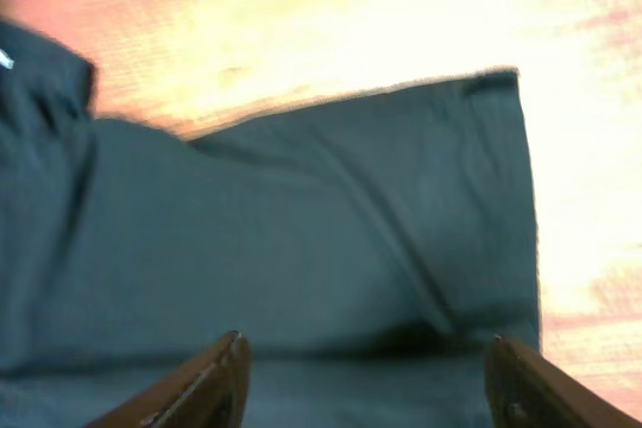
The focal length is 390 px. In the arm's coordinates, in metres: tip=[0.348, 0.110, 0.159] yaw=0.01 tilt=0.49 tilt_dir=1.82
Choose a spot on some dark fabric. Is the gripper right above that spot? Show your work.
Dark fabric: at (323, 231)
Where the gripper would land: (398, 274)
Error right in the image ≈ -0.053 m
Error up in the image ≈ 0.030 m
Image right, in the arm's axes = (cos(yaw), sin(yaw)) = (cos(0.01), sin(0.01)) = (1.000, 0.010)
Image up, in the arm's axes = (-sin(yaw), cos(yaw)) = (-0.010, 1.000)
Move = error right × image right + error up × image up = -0.053 × (1.000, 0.010) + 0.030 × (-0.010, 1.000) = (-0.053, 0.029) m
Target = tip + move = (0.348, 0.110) + (-0.053, 0.029) = (0.295, 0.139) m
Length of the move = √((-0.053)² + 0.029²) = 0.060 m
Lined up (within 0.02 m)? 0.060 ≥ 0.02, so no
